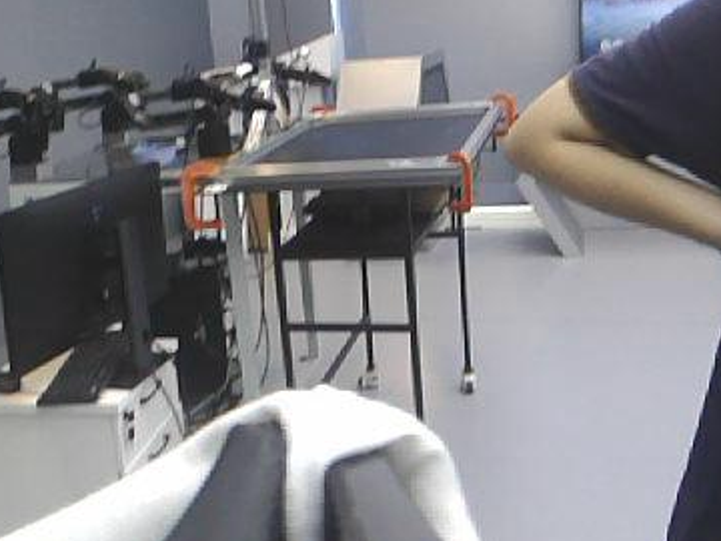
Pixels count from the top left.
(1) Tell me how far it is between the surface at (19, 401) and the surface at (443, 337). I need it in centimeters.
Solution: 219.8
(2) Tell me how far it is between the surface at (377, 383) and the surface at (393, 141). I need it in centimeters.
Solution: 97.9
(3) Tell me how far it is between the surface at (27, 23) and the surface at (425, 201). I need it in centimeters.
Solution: 207.0
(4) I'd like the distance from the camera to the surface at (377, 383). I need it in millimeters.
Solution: 3595
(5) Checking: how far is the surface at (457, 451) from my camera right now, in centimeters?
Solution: 318.6
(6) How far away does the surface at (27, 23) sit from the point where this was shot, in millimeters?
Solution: 4013
